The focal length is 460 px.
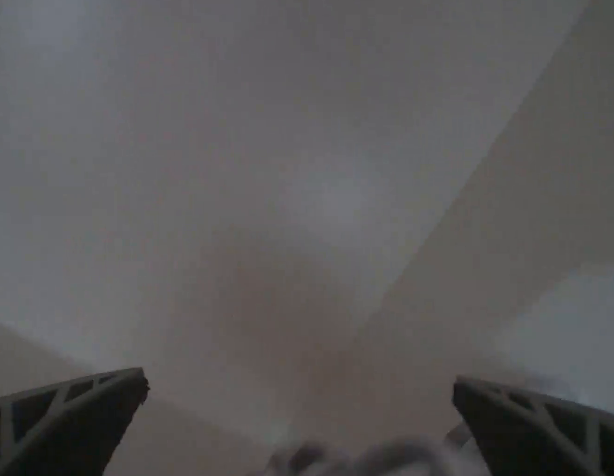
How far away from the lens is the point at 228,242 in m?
0.399

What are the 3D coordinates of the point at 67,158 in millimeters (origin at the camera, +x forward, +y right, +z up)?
(345, -189, 64)

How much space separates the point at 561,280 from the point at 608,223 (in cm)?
5.2

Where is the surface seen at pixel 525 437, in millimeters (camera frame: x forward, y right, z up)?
(80, 41, -37)

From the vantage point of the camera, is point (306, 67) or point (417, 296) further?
point (417, 296)

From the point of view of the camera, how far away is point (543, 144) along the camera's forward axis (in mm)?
400

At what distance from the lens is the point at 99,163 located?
35.3 centimetres

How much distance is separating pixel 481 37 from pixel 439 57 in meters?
0.051

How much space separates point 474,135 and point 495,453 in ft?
1.337

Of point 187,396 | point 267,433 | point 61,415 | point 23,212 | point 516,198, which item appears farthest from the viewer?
point 267,433

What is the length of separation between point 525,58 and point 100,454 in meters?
0.497

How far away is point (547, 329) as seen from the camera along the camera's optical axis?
300 millimetres

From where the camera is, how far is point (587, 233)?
0.315 m

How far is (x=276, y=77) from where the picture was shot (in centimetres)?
37.7

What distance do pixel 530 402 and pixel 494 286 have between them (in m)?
0.292

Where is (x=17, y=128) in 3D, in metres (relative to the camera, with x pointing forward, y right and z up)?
(0.328, -0.224, 0.086)

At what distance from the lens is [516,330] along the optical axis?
321 millimetres

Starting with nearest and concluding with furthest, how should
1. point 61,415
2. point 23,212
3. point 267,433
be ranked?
point 61,415, point 23,212, point 267,433

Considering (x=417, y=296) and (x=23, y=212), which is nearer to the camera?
(x=23, y=212)

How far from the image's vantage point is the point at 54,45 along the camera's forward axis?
32.2 cm

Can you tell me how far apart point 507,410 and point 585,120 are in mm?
374

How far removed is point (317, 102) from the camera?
39.3 centimetres

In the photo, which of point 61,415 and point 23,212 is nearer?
point 61,415
